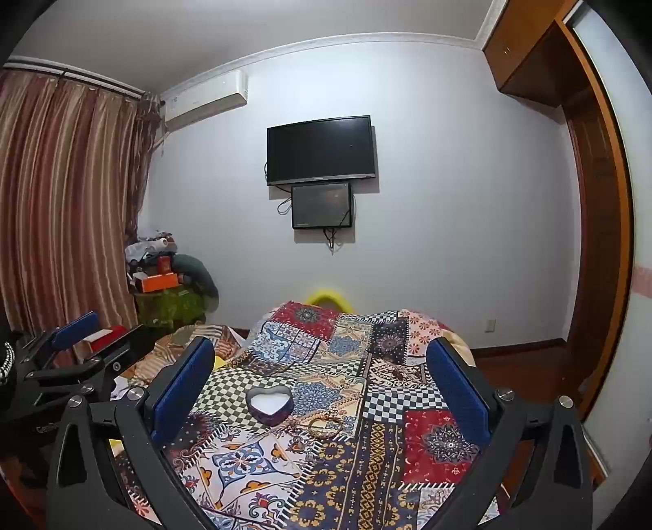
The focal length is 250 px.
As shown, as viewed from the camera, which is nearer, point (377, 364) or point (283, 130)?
point (377, 364)

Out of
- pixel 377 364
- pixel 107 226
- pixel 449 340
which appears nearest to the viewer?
pixel 377 364

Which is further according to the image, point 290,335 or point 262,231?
point 262,231

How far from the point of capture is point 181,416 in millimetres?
73

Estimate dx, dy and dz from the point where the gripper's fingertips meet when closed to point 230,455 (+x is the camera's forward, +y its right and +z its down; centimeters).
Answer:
(17.6, -14.1, 26.0)

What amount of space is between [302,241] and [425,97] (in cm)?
137.4

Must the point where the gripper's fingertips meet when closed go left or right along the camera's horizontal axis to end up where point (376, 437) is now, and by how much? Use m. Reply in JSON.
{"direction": "right", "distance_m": 0.106}

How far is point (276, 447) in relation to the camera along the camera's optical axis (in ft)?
1.093

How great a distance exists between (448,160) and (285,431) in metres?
1.705

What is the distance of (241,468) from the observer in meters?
0.271

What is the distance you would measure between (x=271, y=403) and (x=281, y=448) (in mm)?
143

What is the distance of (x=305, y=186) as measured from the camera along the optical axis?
1.578 meters

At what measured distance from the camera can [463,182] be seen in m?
1.396

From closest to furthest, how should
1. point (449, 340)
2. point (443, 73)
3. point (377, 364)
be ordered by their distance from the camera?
point (377, 364) < point (449, 340) < point (443, 73)

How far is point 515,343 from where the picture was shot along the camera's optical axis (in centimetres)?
147.3

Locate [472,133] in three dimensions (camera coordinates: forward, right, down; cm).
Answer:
(131.3, 106.6, -93.6)

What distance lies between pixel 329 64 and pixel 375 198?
113.4 cm

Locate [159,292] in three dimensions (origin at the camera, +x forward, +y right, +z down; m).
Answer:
(1.521, -1.108, 0.163)

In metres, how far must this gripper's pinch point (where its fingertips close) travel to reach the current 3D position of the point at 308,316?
0.894

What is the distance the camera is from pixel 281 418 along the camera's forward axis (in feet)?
1.431

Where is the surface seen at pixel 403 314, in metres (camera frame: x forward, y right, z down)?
(0.960, 0.345, 0.180)

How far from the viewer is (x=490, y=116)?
1.243 metres

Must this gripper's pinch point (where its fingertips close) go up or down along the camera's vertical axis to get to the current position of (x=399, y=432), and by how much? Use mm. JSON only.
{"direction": "down", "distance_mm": 270}

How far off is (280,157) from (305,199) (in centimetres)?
34.5

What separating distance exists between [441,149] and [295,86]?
1.160 meters

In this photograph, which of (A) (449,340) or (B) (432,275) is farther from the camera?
(B) (432,275)

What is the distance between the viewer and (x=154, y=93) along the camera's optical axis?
64.85 inches
